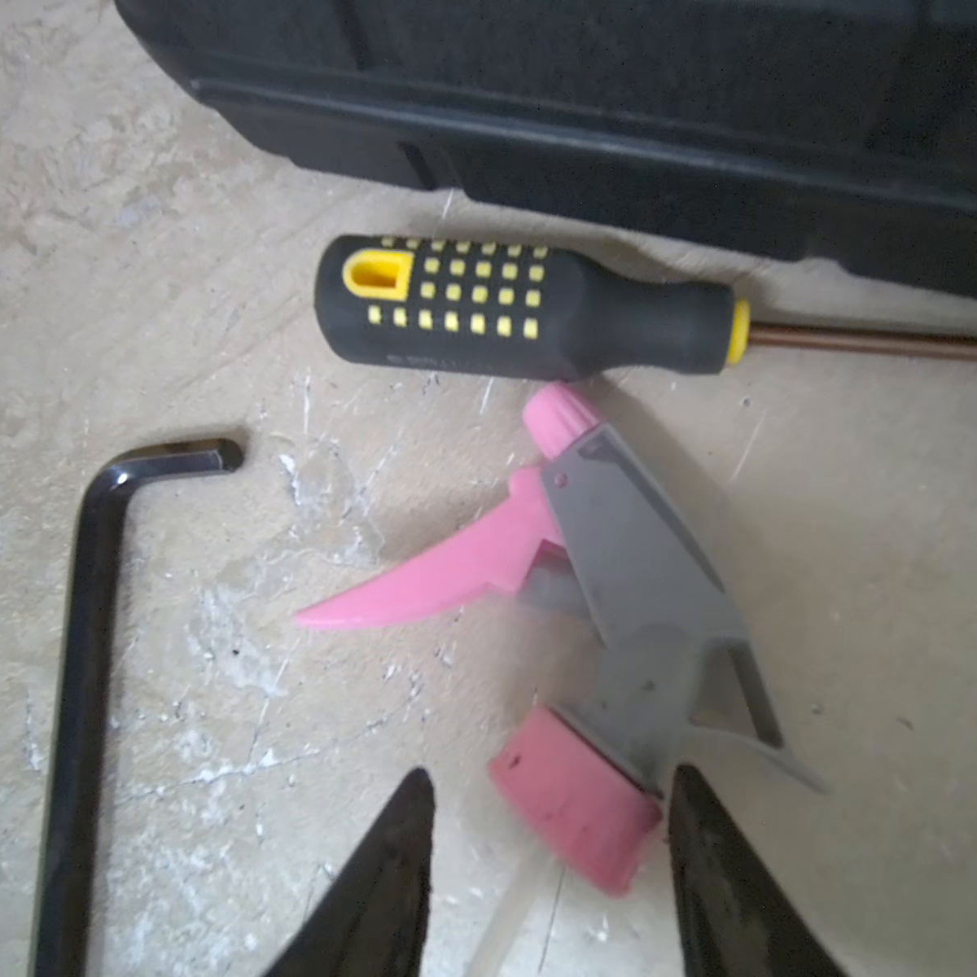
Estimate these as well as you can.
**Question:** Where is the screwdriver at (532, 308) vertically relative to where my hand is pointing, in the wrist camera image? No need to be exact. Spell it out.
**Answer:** up by sixty-eight millimetres

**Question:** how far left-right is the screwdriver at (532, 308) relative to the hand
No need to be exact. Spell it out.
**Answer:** left by four millimetres

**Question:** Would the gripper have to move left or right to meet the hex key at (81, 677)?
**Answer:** left

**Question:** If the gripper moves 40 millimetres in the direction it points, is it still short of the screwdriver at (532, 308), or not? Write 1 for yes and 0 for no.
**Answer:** 1

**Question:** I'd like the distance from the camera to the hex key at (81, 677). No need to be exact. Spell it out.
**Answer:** one hundred thirty-five millimetres

